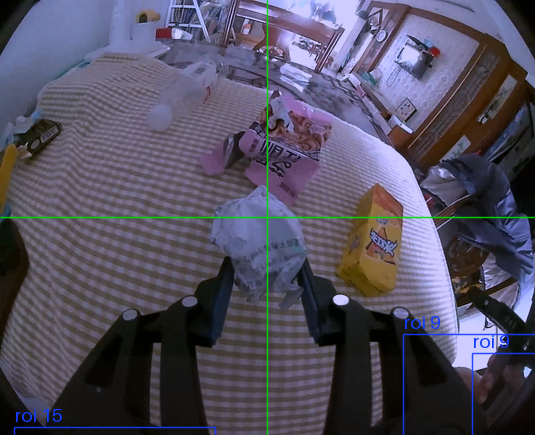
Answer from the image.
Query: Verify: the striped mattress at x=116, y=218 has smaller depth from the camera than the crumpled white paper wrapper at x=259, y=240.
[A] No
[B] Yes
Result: A
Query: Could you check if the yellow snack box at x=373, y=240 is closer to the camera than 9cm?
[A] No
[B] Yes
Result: A
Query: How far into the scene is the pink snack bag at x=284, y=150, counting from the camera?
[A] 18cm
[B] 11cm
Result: A
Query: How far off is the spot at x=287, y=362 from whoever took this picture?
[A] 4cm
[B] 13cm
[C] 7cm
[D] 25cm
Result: B
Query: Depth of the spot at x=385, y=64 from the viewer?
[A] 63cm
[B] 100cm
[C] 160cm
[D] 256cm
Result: D
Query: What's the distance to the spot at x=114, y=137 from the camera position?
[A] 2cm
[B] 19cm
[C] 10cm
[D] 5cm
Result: B
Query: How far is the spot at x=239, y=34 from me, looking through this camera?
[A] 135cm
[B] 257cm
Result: A
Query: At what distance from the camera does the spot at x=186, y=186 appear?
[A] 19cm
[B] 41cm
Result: A
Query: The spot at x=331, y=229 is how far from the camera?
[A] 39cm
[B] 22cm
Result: B
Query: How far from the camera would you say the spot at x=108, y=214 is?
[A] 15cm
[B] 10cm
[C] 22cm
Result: A
